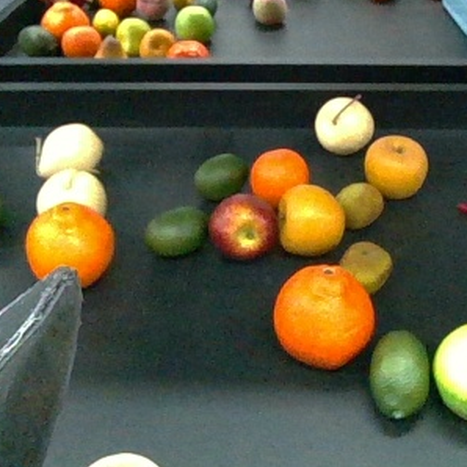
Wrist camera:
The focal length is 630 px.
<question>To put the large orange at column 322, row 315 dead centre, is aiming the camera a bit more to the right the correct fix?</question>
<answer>Yes</answer>
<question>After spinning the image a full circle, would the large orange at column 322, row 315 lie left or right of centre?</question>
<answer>Right</answer>
